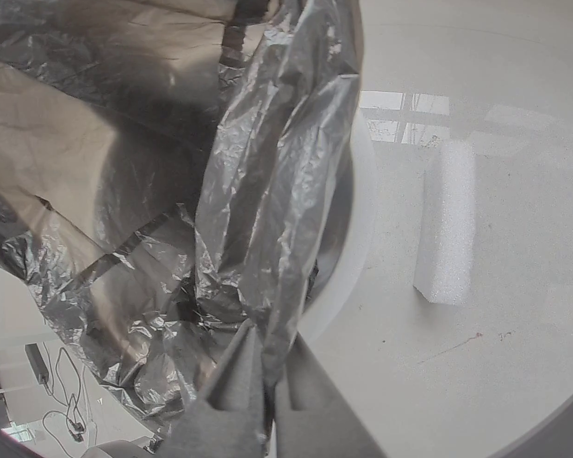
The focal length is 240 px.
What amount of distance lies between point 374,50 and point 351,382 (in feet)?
1.76

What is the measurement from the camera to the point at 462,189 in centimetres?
21.5

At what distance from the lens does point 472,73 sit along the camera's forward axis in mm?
283

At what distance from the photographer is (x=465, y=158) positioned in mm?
214

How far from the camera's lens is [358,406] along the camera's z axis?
1.052 ft

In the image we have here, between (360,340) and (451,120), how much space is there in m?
0.35

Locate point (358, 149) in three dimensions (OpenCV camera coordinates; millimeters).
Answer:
(34, -36, 105)

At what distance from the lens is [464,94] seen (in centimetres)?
29.0

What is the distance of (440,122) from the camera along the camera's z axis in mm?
303

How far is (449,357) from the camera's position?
28.7 centimetres

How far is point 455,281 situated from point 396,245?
115mm

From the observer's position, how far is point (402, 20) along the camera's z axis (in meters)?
0.32

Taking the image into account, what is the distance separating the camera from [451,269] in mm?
213

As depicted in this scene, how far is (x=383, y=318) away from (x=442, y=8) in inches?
21.72

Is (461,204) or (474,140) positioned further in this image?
(474,140)

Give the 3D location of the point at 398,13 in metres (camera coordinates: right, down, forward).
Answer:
(0.224, -0.393, 0.321)

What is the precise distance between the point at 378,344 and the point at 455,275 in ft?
0.53

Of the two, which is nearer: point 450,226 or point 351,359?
point 450,226

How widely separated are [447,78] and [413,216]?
0.759 ft

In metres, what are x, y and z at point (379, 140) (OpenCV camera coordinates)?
(0.142, -0.129, 0.333)

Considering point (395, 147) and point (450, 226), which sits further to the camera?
point (395, 147)
